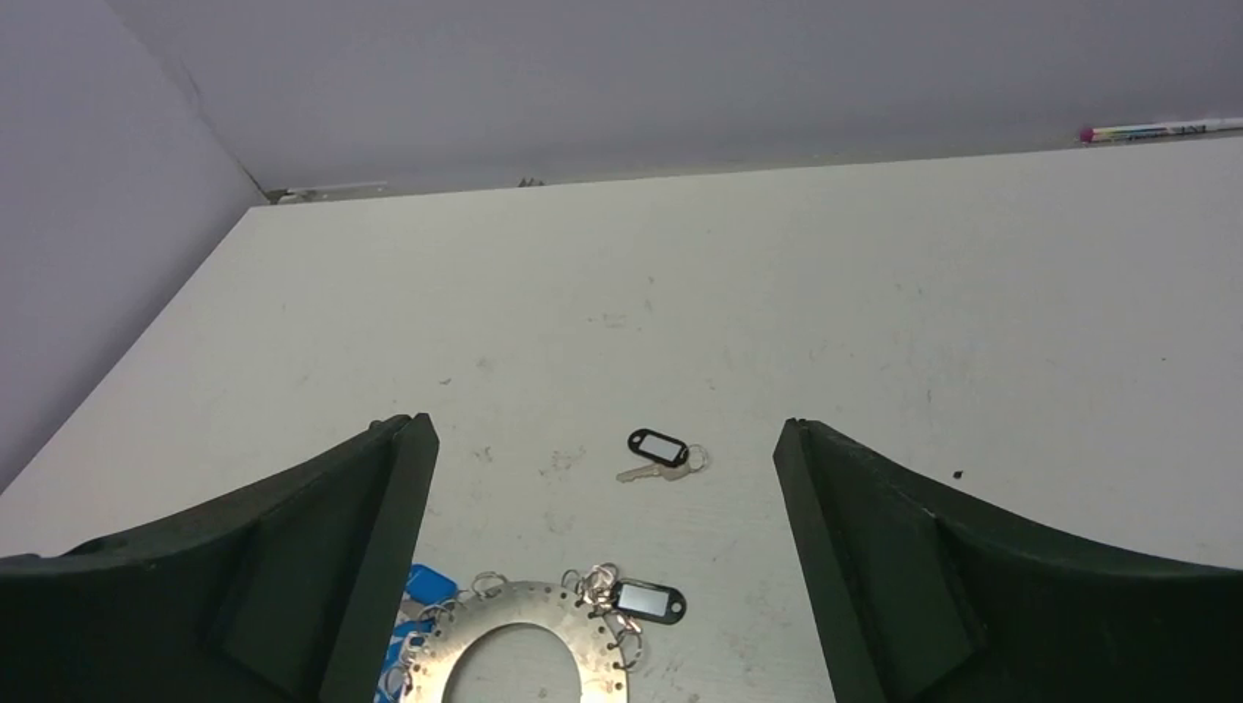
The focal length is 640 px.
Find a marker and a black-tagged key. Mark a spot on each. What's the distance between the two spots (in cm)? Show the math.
Marker: at (1132, 132), depth ≈ 56.2 cm
Black-tagged key: at (650, 601), depth ≈ 39.4 cm
Offset across the image ≈ 56.3 cm
Depth offset = 56.2 - 39.4 = 16.8 cm
Total distance = sqrt(offset across the image^2 + depth offset^2) = sqrt(56.3^2 + 16.8^2) = 58.8 cm
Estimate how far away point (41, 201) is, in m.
0.667
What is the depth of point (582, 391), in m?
0.521
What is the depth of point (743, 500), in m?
0.424
